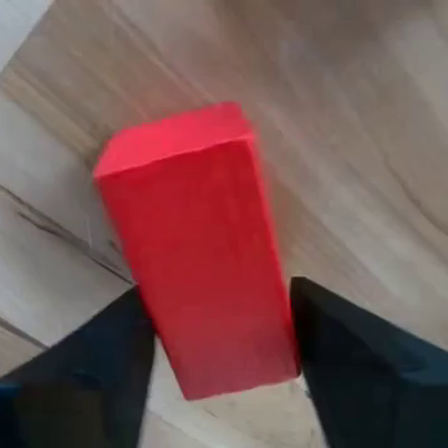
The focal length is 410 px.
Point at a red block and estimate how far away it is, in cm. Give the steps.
Pixel: (200, 249)
Opposite edges: (132, 271), (274, 237)
Size in pixels = √((274 - 132)² + (271 - 237)²) = 146 px
Physical size ≈ 2.7 cm
Distance = focal length · physical size / size in pixels = 410 · 2.7 / 146 = 7.6 cm
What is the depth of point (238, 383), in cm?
9.2
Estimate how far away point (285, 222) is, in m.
0.108
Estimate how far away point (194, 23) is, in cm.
8.6
